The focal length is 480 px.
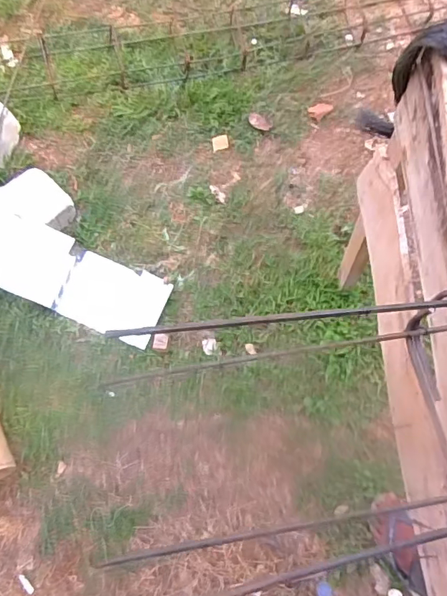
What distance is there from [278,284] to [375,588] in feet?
2.544

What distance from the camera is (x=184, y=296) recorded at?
1.340m

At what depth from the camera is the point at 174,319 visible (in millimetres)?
1302

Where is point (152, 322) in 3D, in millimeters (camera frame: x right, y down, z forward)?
(-193, 68, 1302)

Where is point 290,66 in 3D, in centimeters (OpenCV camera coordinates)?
(22.5, -77.2, 170.2)

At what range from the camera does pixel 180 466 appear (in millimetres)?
1134

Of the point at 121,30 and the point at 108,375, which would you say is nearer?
the point at 108,375

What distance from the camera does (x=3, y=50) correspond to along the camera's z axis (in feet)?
5.469

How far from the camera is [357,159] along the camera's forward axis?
152.8 centimetres

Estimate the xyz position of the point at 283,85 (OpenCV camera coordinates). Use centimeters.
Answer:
(19.9, -69.9, 167.1)

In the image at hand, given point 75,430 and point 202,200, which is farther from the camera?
point 202,200

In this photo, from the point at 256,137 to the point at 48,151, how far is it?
0.640m

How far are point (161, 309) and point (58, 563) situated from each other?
2.166 feet

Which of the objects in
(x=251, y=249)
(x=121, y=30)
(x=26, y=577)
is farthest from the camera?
(x=121, y=30)

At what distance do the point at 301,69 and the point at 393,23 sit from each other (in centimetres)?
36.9

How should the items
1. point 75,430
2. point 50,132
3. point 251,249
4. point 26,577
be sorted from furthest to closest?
point 50,132 → point 251,249 → point 75,430 → point 26,577

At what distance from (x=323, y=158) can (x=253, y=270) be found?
447 mm

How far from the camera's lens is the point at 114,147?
153.0 centimetres

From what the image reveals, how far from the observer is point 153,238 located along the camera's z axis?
4.633 feet

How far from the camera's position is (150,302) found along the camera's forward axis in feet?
4.355

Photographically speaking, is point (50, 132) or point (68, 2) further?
point (68, 2)

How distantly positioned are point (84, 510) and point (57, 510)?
6.2cm

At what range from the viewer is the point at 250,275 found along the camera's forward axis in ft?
4.410
